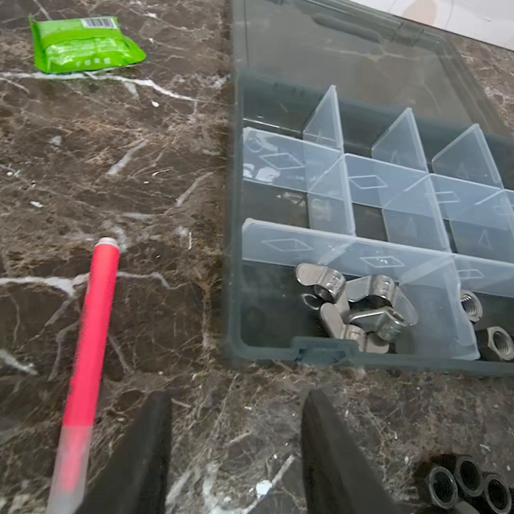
(1) Seen from the reverse side of a transparent slide of this photo, which side of the silver nut @ (496, 345) is the small green packet @ (87, 44) on: right or left?
Solution: right
(2) Considering only the red pen @ (84, 386) and the silver nut @ (496, 345), is the red pen @ (84, 386) in the background or the foreground?
Solution: the foreground
(3) To get rid of the small green packet @ (87, 44) with a single half-width crop, which side should I cut away, left or right?
Solution: left
(4) After turning the image a quarter turn clockwise, would the red pen @ (84, 386) sit above or below the silver nut @ (496, 345)?
Solution: above
(5) By the rule that equal-sized things look smaller with distance, which of two equal-sized objects at these positions would seem smallest, the red pen @ (84, 386) or the small green packet @ (87, 44)?
Solution: the small green packet
(6) Turn the image upside down: which of the small green packet @ (87, 44) or the silver nut @ (496, 345) would now appear lower?
Solution: the small green packet
